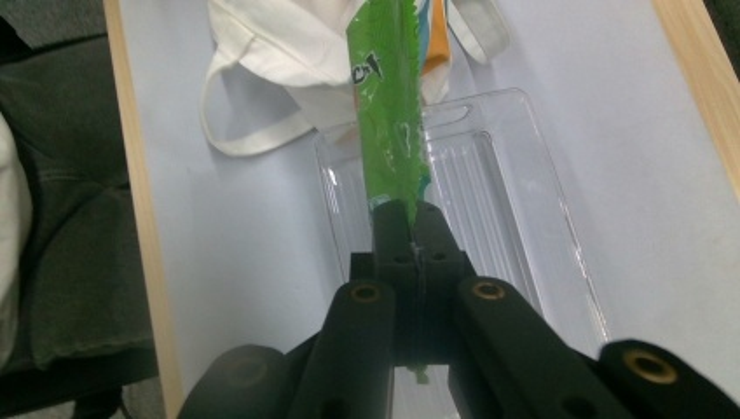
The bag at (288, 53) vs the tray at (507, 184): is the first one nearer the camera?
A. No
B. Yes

B

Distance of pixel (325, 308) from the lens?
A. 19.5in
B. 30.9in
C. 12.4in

C

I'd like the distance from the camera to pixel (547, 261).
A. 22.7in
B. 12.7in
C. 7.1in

B

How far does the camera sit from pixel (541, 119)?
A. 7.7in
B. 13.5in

B

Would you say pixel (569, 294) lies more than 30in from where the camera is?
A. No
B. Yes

A

